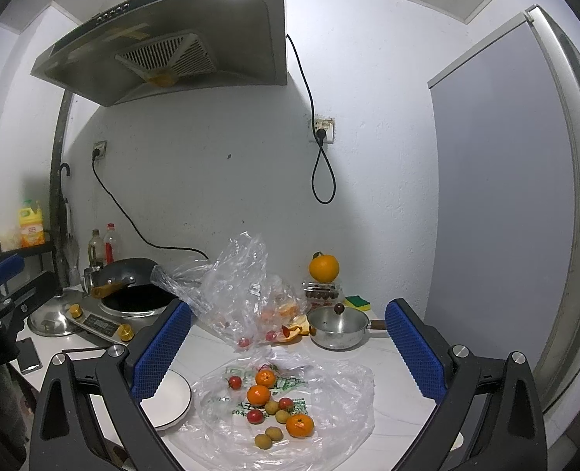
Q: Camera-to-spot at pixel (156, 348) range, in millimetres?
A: Estimated at 74 mm.
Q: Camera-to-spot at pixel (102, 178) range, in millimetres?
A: Estimated at 824 mm.
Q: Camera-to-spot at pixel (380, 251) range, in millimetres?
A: Estimated at 860 mm.
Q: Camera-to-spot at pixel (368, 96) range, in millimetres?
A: Estimated at 791 mm.
